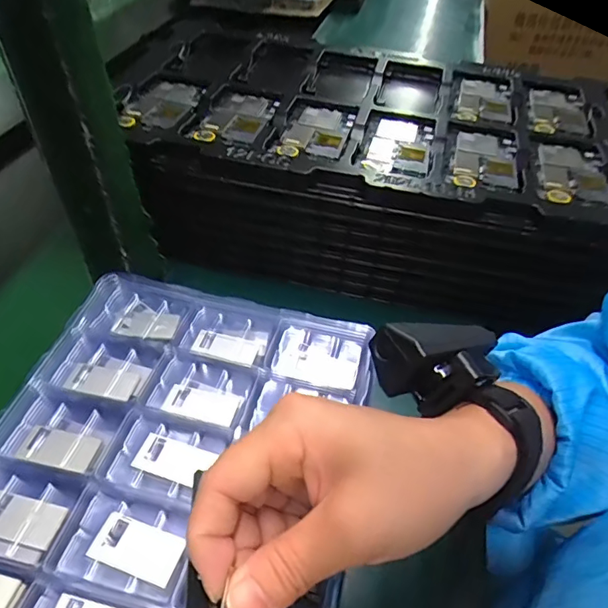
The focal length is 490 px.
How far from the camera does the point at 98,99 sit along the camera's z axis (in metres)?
0.339

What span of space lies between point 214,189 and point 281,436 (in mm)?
337

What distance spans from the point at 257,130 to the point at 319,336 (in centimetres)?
25.2

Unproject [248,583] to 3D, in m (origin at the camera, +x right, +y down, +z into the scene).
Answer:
(-0.019, 0.096, 0.165)

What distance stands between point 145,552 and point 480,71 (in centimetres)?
68.8

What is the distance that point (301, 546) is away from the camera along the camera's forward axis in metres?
0.165

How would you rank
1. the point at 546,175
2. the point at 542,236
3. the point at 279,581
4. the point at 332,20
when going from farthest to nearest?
the point at 332,20 → the point at 546,175 → the point at 542,236 → the point at 279,581

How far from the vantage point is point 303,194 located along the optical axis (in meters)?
0.446

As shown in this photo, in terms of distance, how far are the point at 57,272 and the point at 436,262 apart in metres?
0.427

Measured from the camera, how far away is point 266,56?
0.639 meters

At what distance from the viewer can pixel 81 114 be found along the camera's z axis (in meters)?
0.324

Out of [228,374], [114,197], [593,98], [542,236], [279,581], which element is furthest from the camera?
[593,98]

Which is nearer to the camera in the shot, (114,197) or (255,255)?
(114,197)

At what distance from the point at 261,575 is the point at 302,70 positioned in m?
0.608

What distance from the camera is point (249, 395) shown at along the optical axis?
0.309m

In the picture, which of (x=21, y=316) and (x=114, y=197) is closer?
(x=114, y=197)

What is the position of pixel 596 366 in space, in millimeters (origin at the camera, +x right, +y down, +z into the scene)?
(165, 35, 269)

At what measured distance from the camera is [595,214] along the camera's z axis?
41.1 centimetres

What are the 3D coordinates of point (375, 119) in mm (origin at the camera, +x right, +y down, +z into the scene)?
(79, -200, 537)

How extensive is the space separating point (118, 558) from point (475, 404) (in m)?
0.189

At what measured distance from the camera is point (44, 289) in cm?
58.3

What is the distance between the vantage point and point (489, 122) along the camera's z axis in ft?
1.810

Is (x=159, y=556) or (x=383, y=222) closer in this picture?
(x=159, y=556)
